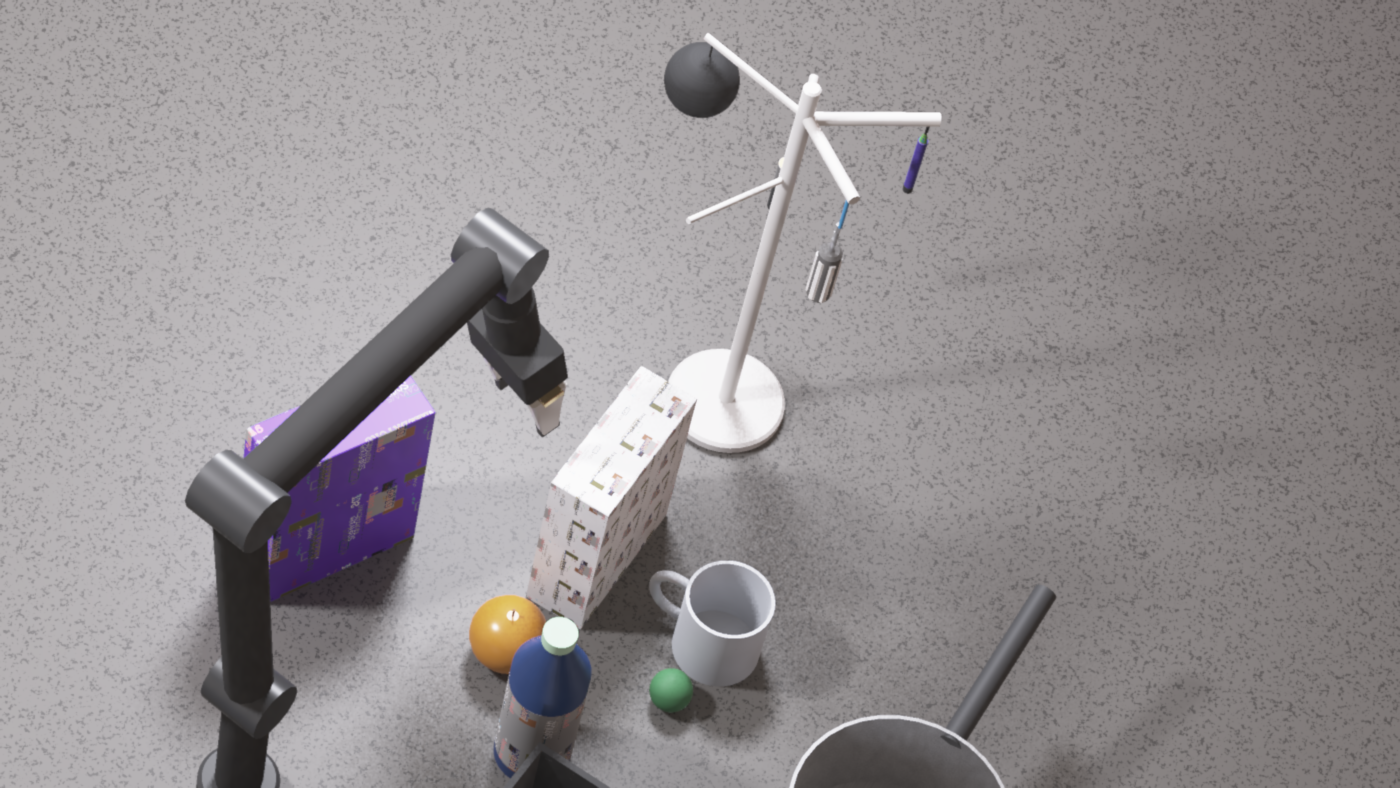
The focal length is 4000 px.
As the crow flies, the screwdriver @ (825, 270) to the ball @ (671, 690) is 0.41 m.
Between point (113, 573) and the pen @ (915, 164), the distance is 0.81 m.
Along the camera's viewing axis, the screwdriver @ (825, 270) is 3.49 m out.
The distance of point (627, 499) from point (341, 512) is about 0.26 m.
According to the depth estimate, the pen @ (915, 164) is 3.53 m from the camera.
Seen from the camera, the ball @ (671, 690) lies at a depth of 3.60 m.
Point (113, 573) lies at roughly 3.62 m from the camera.
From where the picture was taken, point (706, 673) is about 3.64 m away.
